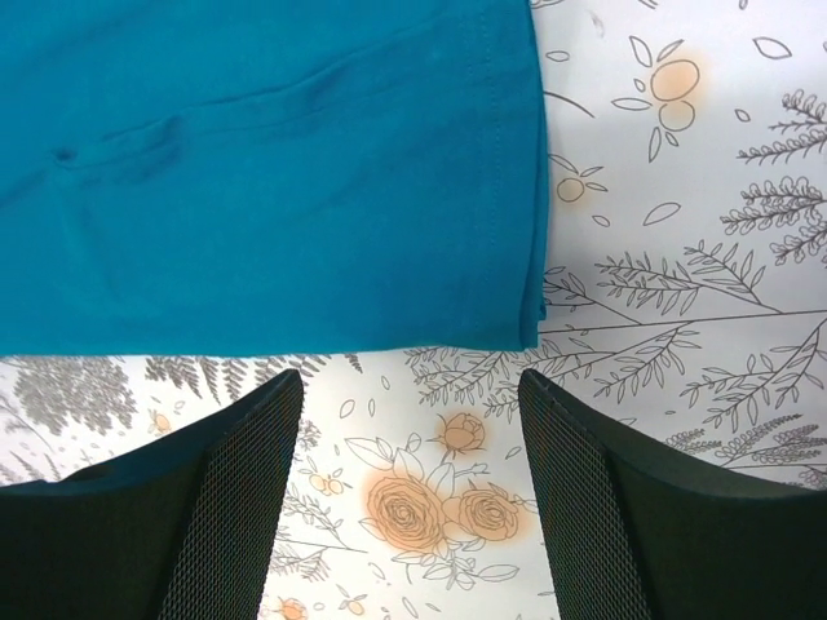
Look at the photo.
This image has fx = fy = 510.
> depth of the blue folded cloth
8.8 in
